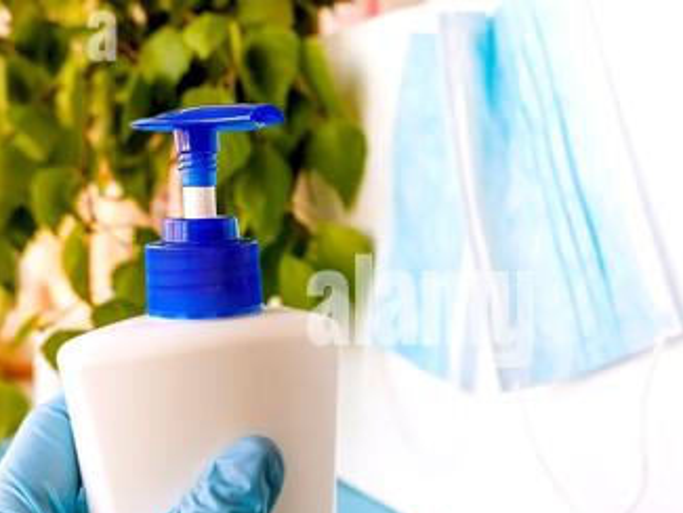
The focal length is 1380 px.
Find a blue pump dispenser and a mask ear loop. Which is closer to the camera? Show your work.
Blue pump dispenser: pixel (200, 234), depth ≈ 42.5 cm
Mask ear loop: pixel (642, 457), depth ≈ 55.2 cm
Depths: 42.5 < 55.2
Closer to the camera: blue pump dispenser
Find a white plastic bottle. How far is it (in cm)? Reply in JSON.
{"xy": [211, 396], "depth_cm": 41.1}
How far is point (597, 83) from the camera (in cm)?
53.8
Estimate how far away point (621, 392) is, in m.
0.557
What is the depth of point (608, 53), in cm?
53.8
